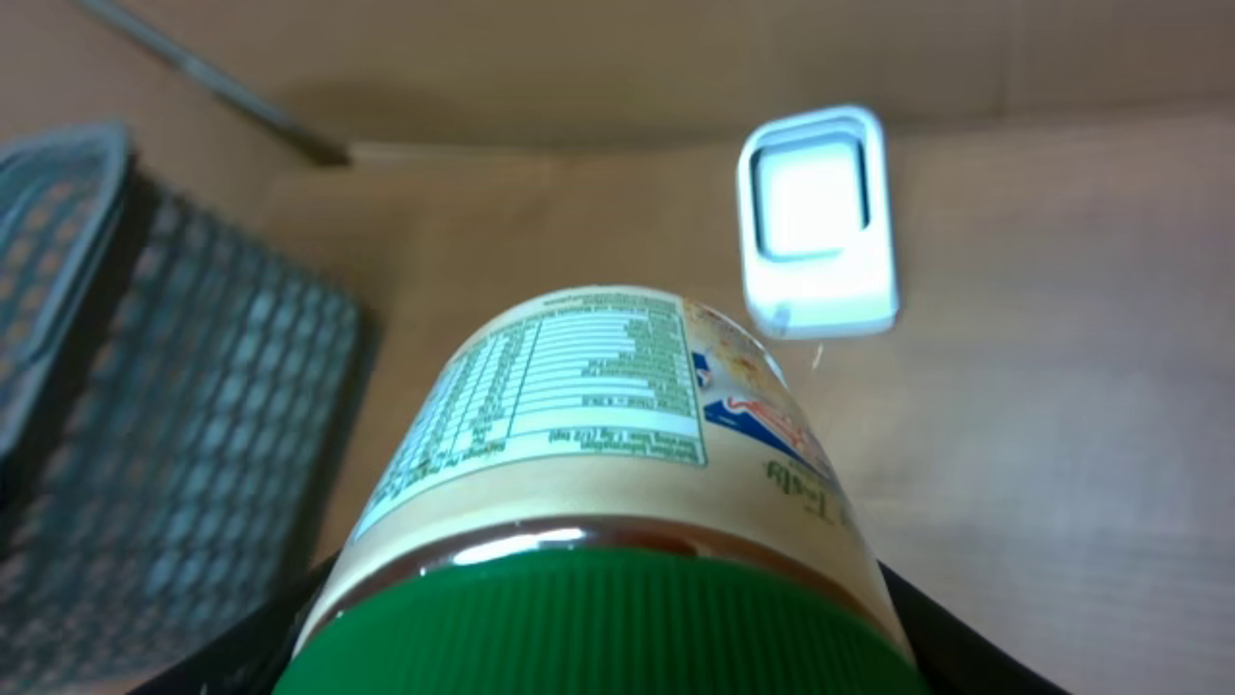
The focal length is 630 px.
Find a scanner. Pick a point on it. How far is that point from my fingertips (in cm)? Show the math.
Where the fingertips would meet: pixel (611, 575), depth ≈ 9.5 cm
Scanner: pixel (819, 219), depth ≈ 38.9 cm
Ahead = object depth - fingertip depth = 38.9 - 9.5 = 29.4 cm
Right of the fingertips ≈ 12.9 cm
Down from the fingertips ≈ -11.3 cm
Total distance = sqrt(ahead^2 + right^2 + down^2) = sqrt(29.4^2 + 12.9^2 + (-11.3)^2) = 34.0 cm
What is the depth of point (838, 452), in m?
0.409
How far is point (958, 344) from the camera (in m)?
0.396
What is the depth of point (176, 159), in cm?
81.0
